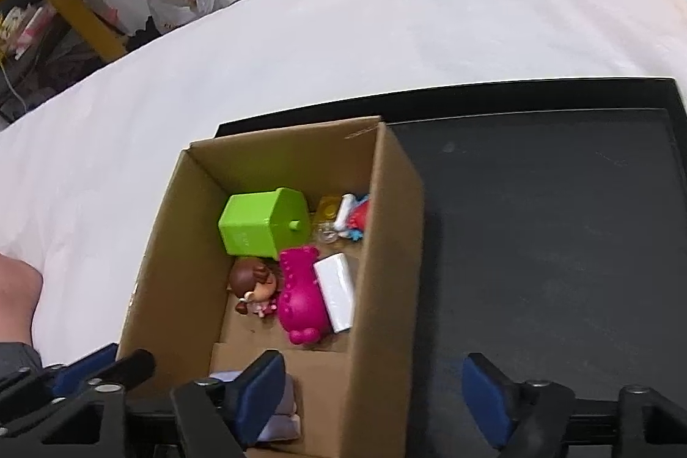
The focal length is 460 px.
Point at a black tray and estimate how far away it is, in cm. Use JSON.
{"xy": [574, 260], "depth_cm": 28.7}
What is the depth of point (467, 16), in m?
0.421
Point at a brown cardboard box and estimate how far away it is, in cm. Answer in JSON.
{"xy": [353, 378], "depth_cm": 20.2}
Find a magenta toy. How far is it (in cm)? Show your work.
Pixel: (302, 312)
Endpoints: (292, 248), (308, 343)
Size in pixels = √((308 - 292)² + (343 - 248)²) = 96 px
Real size ≈ 6.4 cm
Depth = focal length · real size / size in pixels = 460 · 6.4 / 96 = 30.7 cm
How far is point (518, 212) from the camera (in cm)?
31.4
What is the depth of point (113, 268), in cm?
43.2
